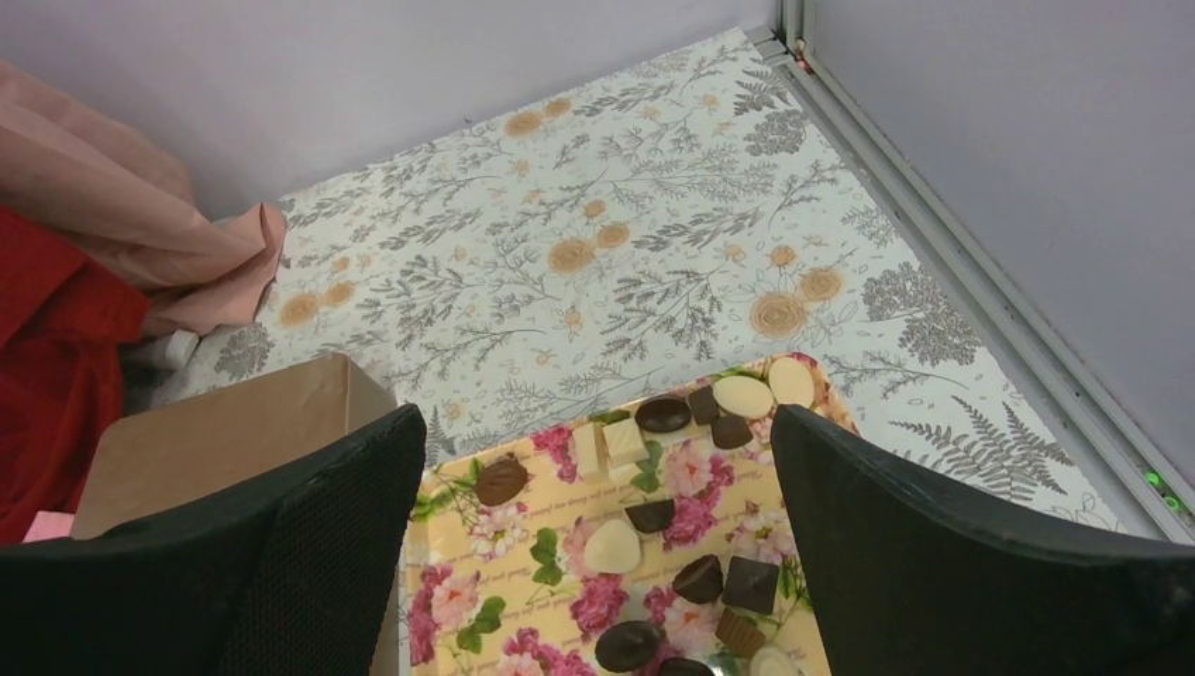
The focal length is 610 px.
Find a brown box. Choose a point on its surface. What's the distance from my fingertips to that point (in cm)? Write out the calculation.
Where the fingertips would meet: at (600, 420), depth ≈ 14.9 cm
Brown box: at (205, 442), depth ≈ 41.4 cm
Ahead = object depth - fingertip depth = 41.4 - 14.9 = 26.5 cm
Right of the fingertips ≈ -27.2 cm
Down from the fingertips ≈ 4.9 cm
Distance = √(ahead² + right² + down²) = √(26.5² + (-27.2)² + 4.9²) = 38.3 cm
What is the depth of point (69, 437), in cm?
47.7
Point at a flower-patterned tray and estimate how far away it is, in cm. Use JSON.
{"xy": [512, 611], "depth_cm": 37.1}
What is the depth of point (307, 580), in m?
0.09
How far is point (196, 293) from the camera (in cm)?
57.7
